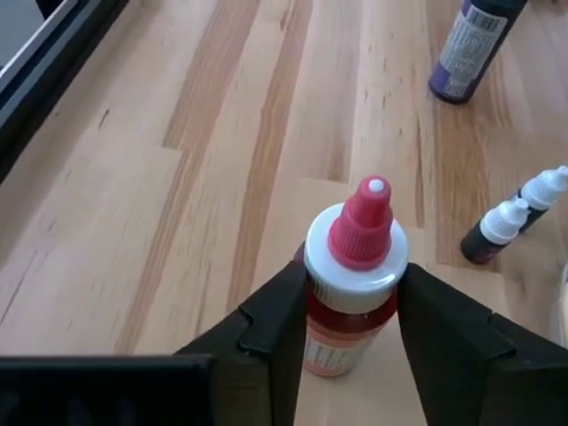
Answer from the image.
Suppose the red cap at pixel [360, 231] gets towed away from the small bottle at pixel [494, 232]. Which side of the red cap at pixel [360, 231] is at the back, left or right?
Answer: Right
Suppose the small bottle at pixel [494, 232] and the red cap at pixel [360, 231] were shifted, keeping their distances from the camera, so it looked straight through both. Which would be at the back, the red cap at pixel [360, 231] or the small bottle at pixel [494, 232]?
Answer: The small bottle
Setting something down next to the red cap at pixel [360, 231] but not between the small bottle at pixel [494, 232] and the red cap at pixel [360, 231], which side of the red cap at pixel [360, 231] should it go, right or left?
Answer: Left
